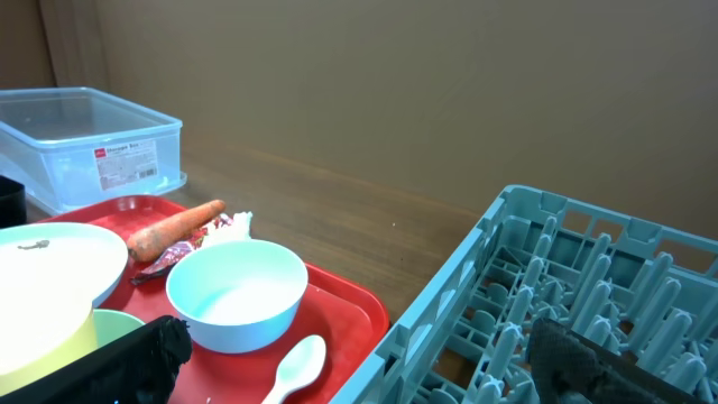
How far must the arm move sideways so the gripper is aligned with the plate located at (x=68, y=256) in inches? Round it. Around 12 inches left.
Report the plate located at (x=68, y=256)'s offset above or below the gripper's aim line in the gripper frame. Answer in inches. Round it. Shift 5 inches down.
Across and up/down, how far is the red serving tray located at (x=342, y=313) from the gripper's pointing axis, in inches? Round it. It's 1 inch left and 7 inches down.
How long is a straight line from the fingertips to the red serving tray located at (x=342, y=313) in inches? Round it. About 11 inches straight-line.
